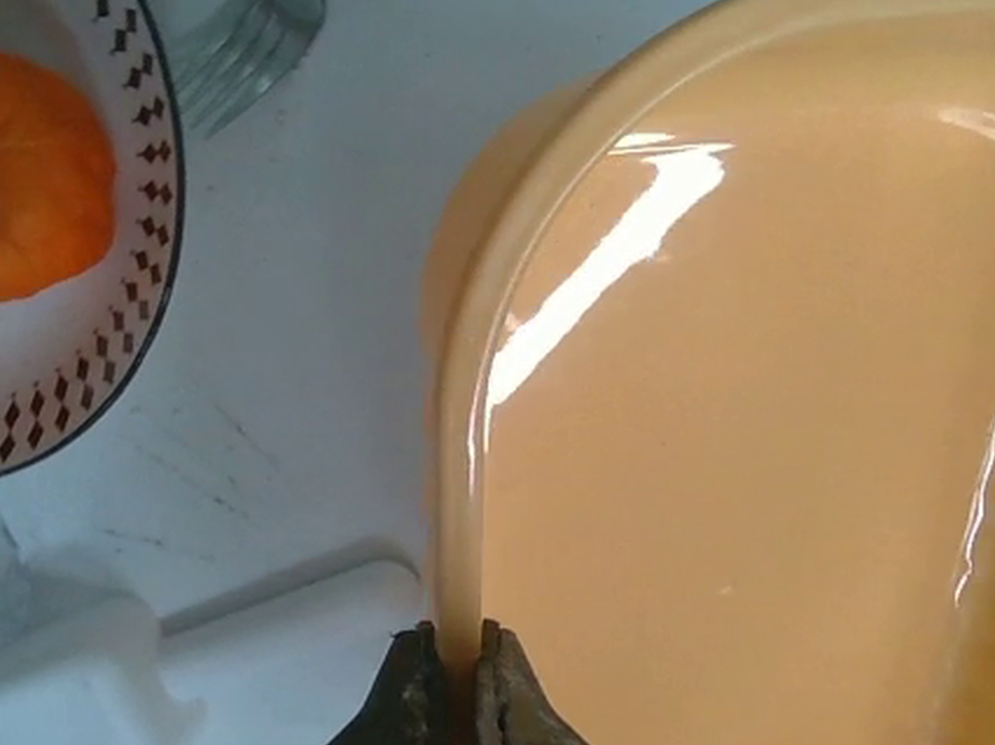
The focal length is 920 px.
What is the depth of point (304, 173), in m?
0.28
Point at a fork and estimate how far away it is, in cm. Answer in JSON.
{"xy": [260, 33], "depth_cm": 26.9}
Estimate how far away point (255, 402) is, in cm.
31.0
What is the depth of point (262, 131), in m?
0.28
